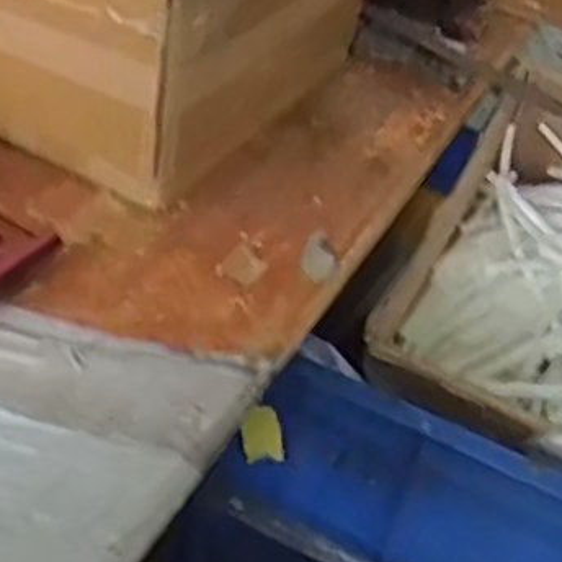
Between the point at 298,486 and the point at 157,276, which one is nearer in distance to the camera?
the point at 157,276

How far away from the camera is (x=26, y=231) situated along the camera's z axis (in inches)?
27.02

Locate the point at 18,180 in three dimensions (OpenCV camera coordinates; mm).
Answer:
(-191, -73, 731)

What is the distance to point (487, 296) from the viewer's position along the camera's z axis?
89.8cm

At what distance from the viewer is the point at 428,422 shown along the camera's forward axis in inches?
28.52

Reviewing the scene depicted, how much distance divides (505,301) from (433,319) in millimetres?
67

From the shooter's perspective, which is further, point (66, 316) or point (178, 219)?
point (178, 219)

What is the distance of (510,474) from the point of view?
28.05 inches

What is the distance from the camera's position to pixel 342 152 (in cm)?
83.1

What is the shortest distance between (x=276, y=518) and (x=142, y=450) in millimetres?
333

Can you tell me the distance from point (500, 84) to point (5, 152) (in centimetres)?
43.8

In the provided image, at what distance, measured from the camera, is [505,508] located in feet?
2.432

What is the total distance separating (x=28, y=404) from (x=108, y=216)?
177 millimetres

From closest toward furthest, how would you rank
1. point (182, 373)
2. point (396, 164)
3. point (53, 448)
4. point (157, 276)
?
point (53, 448) → point (182, 373) → point (157, 276) → point (396, 164)

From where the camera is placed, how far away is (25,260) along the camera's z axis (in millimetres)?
654

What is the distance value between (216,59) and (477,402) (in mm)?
315

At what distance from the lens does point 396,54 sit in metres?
0.926

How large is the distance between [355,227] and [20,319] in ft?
0.835

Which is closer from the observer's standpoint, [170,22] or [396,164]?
[170,22]

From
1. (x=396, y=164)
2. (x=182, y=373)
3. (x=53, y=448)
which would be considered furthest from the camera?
(x=396, y=164)

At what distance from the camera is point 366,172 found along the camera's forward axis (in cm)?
81.9

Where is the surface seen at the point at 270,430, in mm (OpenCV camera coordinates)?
(-9, 119, 815)

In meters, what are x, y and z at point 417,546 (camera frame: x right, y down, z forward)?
(0.108, 0.211, 0.816)
